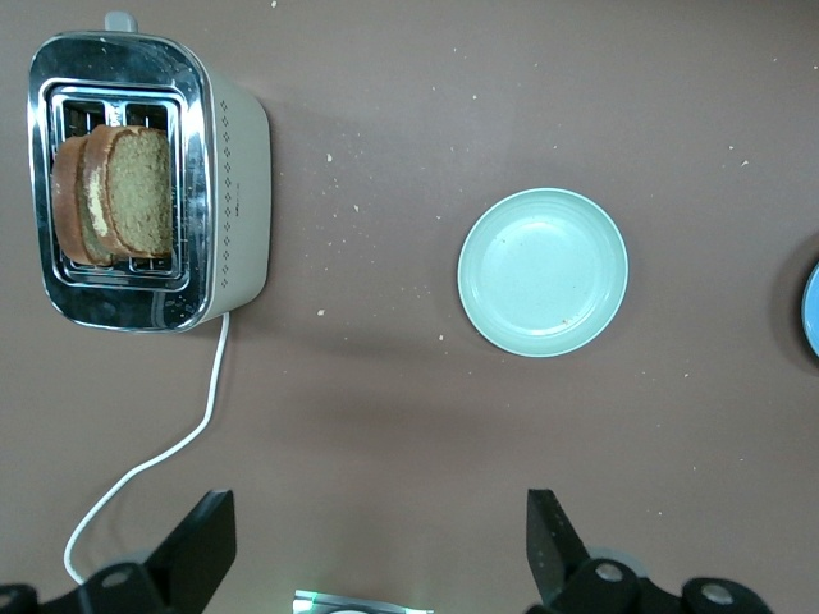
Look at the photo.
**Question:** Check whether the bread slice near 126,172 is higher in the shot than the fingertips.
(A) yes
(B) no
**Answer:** A

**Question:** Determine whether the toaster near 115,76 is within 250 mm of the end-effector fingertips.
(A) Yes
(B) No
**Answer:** B

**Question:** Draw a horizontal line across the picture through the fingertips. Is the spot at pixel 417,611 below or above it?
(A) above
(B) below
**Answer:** B

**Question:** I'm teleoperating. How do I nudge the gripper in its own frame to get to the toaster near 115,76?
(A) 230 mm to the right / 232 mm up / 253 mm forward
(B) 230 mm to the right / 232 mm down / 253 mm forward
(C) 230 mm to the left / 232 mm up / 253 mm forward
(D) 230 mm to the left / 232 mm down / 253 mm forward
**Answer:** C

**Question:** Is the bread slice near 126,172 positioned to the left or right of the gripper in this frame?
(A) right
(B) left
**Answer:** B

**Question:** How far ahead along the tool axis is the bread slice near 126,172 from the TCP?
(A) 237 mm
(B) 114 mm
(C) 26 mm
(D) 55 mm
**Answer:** A

